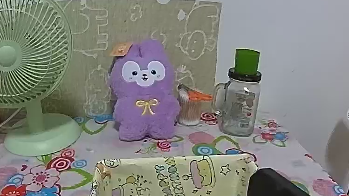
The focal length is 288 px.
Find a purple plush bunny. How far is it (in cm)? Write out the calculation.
Location: (146, 95)
Opposite edges: (112, 95), (175, 87)
Apparent size = sqrt((175 - 112)^2 + (95 - 87)^2) = 64 px
Actual size: about 13.4 cm
Depth = focal length * actual size / apparent size = 288 * 13.4 / 64 = 60.3 cm
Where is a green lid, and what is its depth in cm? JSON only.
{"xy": [247, 61], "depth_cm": 55.7}
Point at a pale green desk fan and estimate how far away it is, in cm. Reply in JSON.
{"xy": [12, 53], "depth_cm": 38.5}
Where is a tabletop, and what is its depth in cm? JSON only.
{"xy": [14, 184], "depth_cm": 43.9}
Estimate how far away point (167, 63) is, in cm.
61.1
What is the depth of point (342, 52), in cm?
72.2
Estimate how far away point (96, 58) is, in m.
0.641
